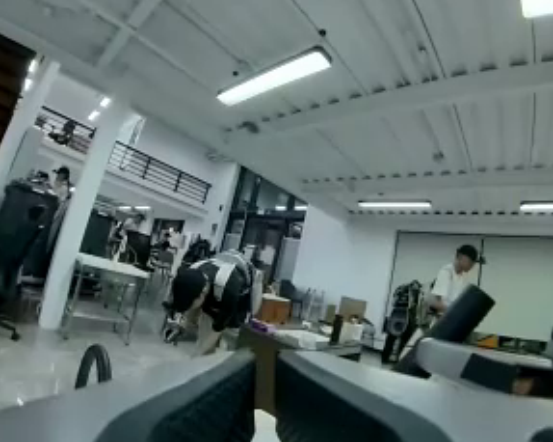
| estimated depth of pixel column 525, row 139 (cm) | 257.6 |
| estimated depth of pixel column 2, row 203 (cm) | 235.5 |
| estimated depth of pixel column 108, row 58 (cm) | 244.2 |
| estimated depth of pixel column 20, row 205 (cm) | 241.6 |
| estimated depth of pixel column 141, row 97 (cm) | 310.1 |
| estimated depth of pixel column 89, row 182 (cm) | 270.4 |
